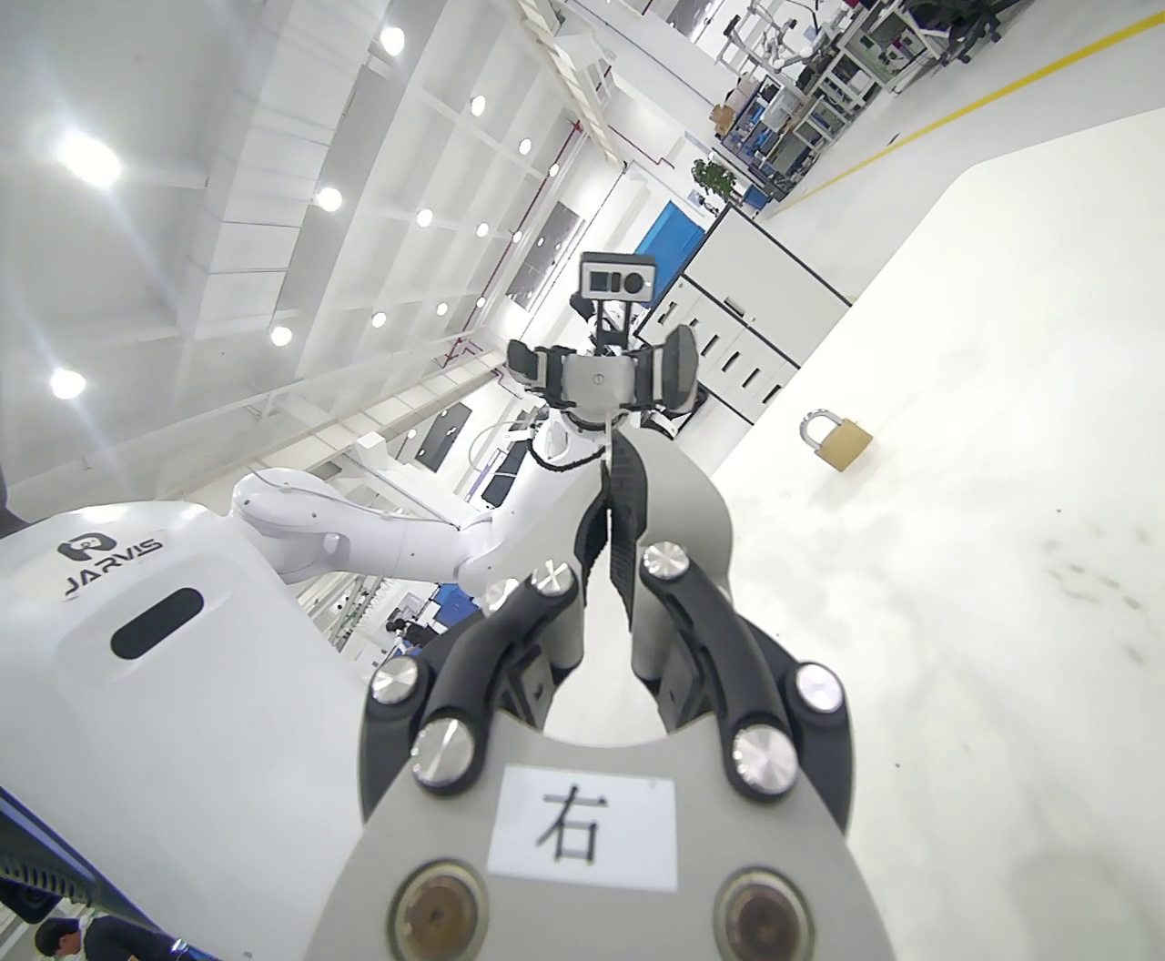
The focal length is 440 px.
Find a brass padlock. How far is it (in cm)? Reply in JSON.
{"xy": [847, 439], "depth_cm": 40.2}
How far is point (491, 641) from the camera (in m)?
0.073
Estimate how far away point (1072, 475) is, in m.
0.220
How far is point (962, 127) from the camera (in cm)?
230.1
